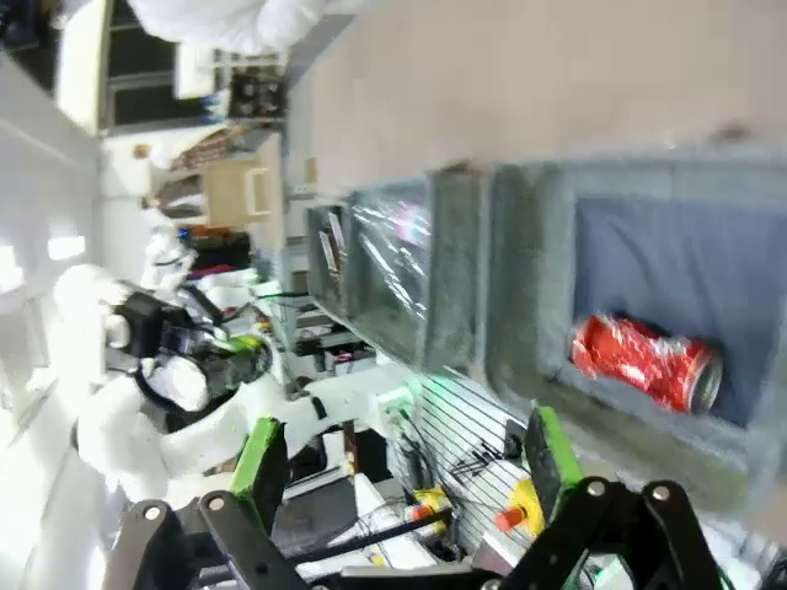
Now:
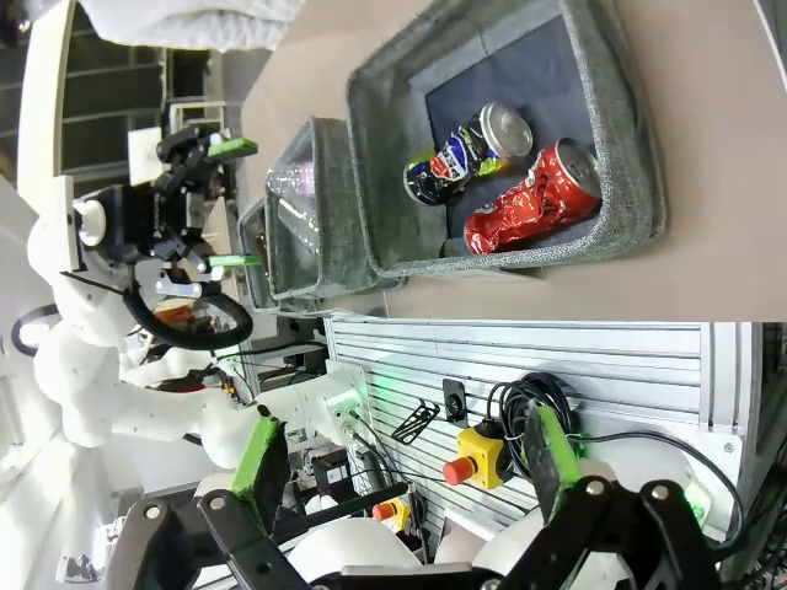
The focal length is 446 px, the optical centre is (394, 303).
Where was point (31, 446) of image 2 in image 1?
[54, 369]
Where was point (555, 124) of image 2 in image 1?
[726, 328]
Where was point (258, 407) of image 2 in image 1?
[309, 398]
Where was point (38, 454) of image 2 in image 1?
[63, 370]
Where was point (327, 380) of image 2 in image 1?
[379, 374]
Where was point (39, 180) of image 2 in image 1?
[81, 88]
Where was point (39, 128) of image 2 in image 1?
[83, 36]
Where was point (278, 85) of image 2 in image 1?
[364, 64]
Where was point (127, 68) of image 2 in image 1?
out of view
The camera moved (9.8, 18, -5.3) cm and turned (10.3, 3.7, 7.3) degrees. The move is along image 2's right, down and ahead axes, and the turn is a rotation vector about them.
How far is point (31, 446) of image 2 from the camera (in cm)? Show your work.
In image 1: (54, 369)
Lens distortion: too large to triangulate
Depth by eye ≈ 247.5 cm
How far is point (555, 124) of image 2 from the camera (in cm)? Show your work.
In image 1: (726, 328)
Lens distortion: too large to triangulate
Depth by eye ≈ 32.4 cm
